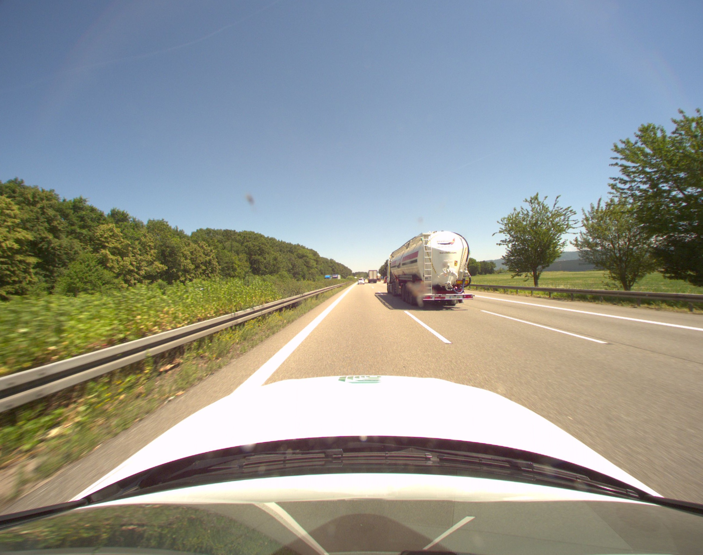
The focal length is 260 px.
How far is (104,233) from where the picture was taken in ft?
132

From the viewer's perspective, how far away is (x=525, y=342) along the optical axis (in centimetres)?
607

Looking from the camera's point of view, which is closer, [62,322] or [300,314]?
[62,322]

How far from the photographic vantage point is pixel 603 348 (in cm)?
542

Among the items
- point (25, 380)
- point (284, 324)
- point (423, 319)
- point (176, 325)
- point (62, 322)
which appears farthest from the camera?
point (423, 319)

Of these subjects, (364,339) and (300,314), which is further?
(300,314)

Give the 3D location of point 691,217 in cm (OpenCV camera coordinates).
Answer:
(1811, -312, 1422)

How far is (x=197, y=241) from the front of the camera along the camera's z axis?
69545 mm

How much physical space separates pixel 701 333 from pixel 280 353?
10330mm

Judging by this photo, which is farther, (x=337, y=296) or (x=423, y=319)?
(x=337, y=296)

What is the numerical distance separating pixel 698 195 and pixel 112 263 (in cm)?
5956

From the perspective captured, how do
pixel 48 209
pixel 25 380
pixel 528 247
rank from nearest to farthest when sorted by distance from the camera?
pixel 25 380
pixel 528 247
pixel 48 209

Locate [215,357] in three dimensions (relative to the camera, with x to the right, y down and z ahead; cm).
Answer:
(-274, 156, 511)

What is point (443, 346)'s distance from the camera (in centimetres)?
582

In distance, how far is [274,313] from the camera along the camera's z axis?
9003 mm

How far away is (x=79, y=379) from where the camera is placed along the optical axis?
9.42 feet

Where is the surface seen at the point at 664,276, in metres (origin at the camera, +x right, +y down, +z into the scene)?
(18.72, 0.01, 15.99)

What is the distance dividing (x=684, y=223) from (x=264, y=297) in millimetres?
23248

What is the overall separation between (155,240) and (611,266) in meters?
64.1

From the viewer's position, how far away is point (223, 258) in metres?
75.7

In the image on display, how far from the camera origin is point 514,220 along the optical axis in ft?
93.8

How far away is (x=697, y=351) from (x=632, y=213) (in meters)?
17.5

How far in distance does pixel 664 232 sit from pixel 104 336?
24946mm
